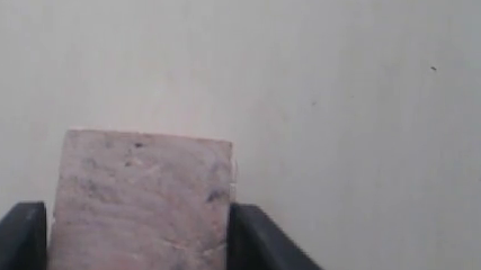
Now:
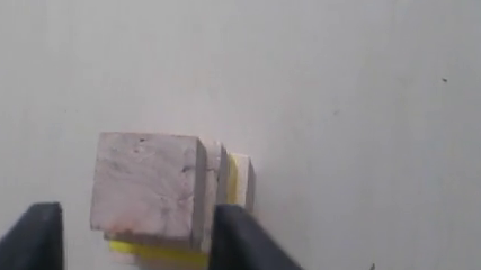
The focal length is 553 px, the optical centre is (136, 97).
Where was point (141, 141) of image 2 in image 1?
[137, 147]
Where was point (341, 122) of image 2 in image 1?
[319, 110]
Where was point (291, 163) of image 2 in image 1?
[260, 159]
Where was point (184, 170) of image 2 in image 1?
[210, 198]
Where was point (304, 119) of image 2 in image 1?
[277, 106]
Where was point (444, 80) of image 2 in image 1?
[434, 65]
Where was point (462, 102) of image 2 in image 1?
[453, 92]
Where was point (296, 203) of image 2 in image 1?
[266, 206]
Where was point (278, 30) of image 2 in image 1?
out of view
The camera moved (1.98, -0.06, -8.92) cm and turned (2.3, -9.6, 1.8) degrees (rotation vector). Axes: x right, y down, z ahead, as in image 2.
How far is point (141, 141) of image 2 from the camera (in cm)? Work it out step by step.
In image 1: (137, 147)
Lens distortion: small
Corrected for the turn = (137, 147) rotated by (-2.3, 9.6, -1.8) degrees = (233, 169)
Parallax in x = 233 - 141 = 92 px
Pixels from centre = 233 - 136 = 97 px
Depth = (focal length × move right - pixels from centre × move ahead) / parallax = (553 × 1.98 - 97 × (-8.92)) / 92 = (1094.94 - (-865.24)) / 92 = 1960.18 / 92 = 21.3 cm
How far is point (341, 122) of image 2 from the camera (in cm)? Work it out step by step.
In image 1: (319, 110)
Lens distortion: small
Corrected for the turn = (319, 110) rotated by (-2.3, 9.6, -1.8) degrees = (430, 126)
Parallax in x = 430 - 341 = 89 px
Pixels from centre = 430 - 136 = 294 px
Depth = (focal length × move right - pixels from centre × move ahead) / parallax = (553 × 1.98 - 294 × (-8.92)) / 89 = (1094.94 - (-2622.48)) / 89 = 3717.42 / 89 = 41.8 cm
